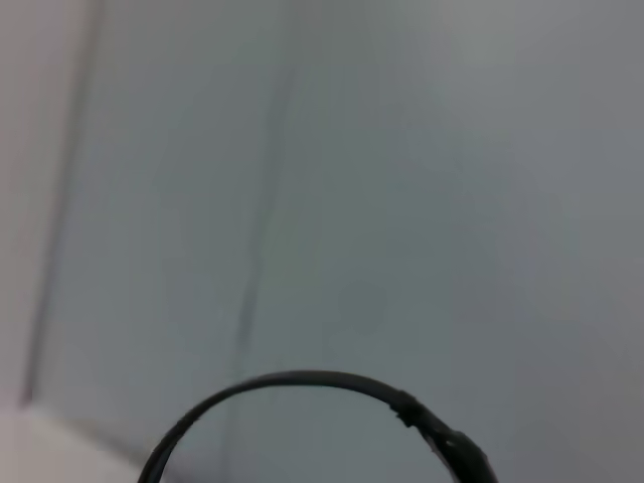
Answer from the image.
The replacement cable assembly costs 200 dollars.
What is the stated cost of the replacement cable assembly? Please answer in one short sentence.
The replacement cable assembly costs 200 dollars.
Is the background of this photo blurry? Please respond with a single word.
Yes
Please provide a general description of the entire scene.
The image shows a pale grey, out-of-focus surface with faint darker lines running down its left side. A dark, curved, cable-like object arches across the bottom of the view.
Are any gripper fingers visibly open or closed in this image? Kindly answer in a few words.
No gripper fingers are discernible.
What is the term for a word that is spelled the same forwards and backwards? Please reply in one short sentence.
Such a word is called a palindrome.
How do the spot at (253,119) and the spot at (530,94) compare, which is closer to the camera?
spot at (530,94)
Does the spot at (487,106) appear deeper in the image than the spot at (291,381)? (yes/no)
No
